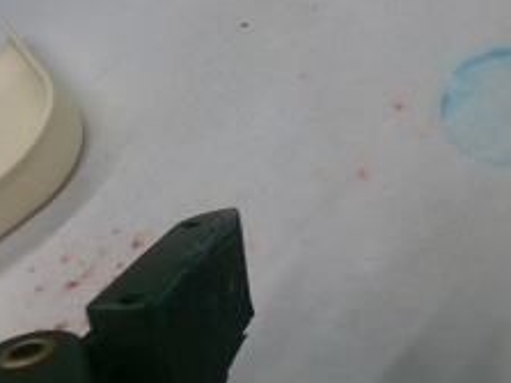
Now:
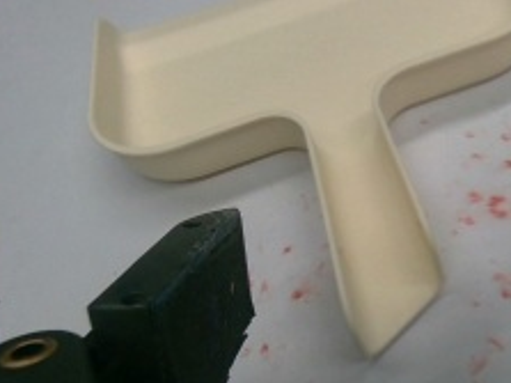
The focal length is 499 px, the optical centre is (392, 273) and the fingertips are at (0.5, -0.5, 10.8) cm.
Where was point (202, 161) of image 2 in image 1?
out of view
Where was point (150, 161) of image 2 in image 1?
out of view
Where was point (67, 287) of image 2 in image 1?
out of view
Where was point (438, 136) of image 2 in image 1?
[3, 281]
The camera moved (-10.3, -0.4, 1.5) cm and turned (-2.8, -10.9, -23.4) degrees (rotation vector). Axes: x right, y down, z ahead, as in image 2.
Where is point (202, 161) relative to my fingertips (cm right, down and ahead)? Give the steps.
Match in image 1: out of view, so can't triangulate
Depth by eye ≈ 17.4 cm
Right of the camera = (x − centre x) × depth ÷ focal length = (202 − 392) × 17.4 ÷ 499 = -6.6 cm
Down from the camera = (y − centre y) × depth ÷ focal length = (161 − 273) × 17.4 ÷ 499 = -3.9 cm
Offset = (right, down, depth) − fingertips = (-6.6, -3.9, 17.4) − (0.5, -0.5, 10.8) = (-7.1, -3.4, 6.6) cm
Would the fingertips close on that exact spot? no
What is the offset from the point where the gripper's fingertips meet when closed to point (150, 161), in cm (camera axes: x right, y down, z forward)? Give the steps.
Match in image 1: out of view, so can't triangulate
Depth by eye ≈ 17.0 cm
Right of the camera = (x − centre x) × depth ÷ focal length = (150 − 392) × 17.0 ÷ 499 = -8.2 cm
Down from the camera = (y − centre y) × depth ÷ focal length = (161 − 273) × 17.0 ÷ 499 = -3.8 cm
Offset = (right, down, depth) − fingertips = (-8.2, -3.8, 17.0) − (0.5, -0.5, 10.8) = (-8.7, -3.3, 6.2) cm
Would the fingertips close on that exact spot? no
